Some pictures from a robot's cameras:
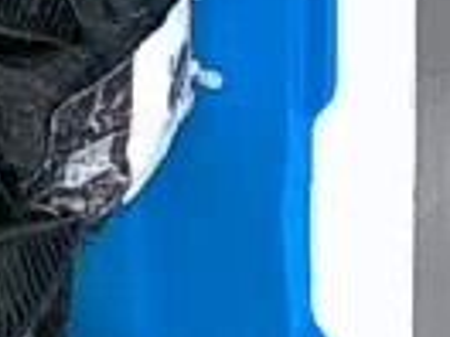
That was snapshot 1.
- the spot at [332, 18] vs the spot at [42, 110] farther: the spot at [332, 18]
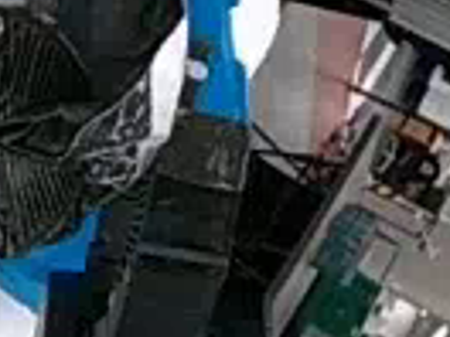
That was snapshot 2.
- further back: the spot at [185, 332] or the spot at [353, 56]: the spot at [353, 56]
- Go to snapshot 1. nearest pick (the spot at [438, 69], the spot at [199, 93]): the spot at [199, 93]
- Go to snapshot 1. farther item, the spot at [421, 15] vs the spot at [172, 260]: the spot at [421, 15]
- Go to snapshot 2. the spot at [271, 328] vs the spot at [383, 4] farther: the spot at [271, 328]
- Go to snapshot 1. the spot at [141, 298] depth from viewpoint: 28.8 cm
